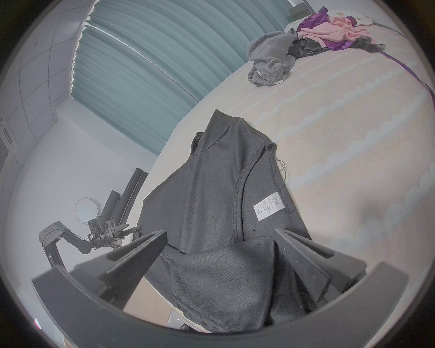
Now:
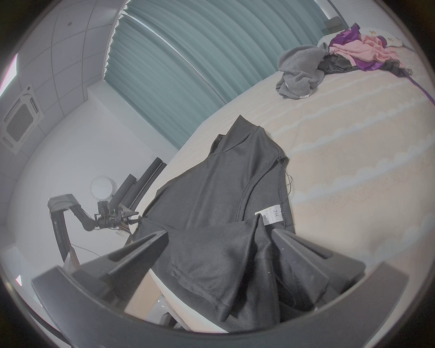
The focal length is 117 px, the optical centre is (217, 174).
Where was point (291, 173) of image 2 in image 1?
[282, 158]
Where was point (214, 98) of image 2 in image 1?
[185, 98]
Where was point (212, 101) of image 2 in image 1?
[184, 102]
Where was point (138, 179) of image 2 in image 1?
[121, 194]
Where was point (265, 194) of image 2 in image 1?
[259, 184]
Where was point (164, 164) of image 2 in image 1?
[146, 174]
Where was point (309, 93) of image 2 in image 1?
[283, 78]
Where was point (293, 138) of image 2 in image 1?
[276, 124]
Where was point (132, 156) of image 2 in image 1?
[111, 171]
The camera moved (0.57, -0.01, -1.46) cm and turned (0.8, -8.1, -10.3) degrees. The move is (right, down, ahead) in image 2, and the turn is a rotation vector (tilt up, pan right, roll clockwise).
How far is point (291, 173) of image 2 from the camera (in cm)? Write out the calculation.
Match in image 1: (282, 158)
Lens distortion: too large to triangulate
Depth ~ 14.2 cm
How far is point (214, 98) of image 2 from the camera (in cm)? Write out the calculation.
Match in image 1: (185, 98)
Lens distortion: too large to triangulate
Depth ~ 152.2 cm
